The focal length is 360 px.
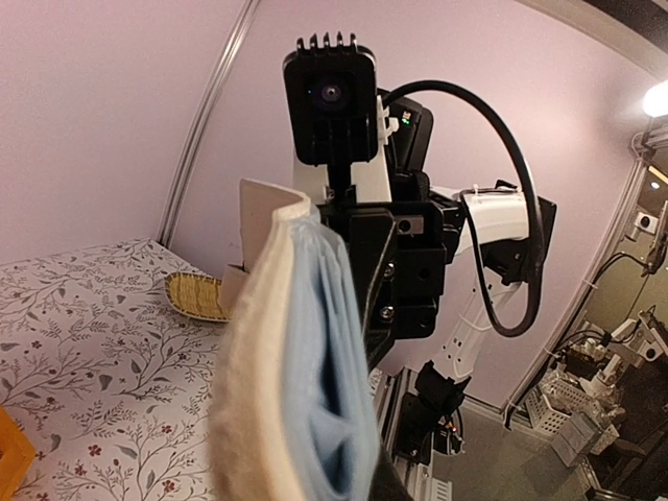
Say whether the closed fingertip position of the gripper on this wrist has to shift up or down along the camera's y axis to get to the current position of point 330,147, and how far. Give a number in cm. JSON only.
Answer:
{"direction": "up", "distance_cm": 9.3}

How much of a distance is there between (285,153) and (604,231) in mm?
775

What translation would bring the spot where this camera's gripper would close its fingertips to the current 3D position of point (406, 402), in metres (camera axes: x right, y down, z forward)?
(0.154, 0.267, 0.571)

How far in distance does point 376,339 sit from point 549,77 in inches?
31.12

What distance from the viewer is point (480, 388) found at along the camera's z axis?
0.767 metres

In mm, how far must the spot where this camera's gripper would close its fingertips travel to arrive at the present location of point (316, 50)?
129

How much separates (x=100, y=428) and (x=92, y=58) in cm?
61.2

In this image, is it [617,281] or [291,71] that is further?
[617,281]

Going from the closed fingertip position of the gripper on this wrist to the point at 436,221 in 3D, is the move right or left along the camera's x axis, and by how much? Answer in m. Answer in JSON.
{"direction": "right", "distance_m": 0.052}

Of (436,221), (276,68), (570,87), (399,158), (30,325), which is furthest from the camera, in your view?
(276,68)

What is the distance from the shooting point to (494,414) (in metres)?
0.735

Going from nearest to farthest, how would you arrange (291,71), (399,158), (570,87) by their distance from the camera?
(291,71)
(399,158)
(570,87)

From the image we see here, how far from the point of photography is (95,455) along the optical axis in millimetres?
295

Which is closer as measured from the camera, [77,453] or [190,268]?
[77,453]

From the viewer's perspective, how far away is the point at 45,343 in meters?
0.396

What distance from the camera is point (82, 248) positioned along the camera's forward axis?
0.677 m

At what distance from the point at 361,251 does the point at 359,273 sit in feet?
0.036

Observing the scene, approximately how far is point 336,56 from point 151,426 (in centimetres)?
46.4

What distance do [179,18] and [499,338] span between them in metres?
1.028

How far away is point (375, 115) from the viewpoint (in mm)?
137

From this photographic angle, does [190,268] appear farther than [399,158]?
Yes

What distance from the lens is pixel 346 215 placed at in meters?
0.151

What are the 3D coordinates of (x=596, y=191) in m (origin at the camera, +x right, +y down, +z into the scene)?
(0.595, -0.120, 0.636)

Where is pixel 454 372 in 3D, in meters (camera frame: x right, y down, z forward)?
(0.196, 0.200, 0.515)

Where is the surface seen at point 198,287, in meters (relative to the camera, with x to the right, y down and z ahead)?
(-0.288, 0.092, 0.737)

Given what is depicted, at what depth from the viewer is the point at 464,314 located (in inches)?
20.19

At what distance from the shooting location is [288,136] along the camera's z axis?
32.26 inches
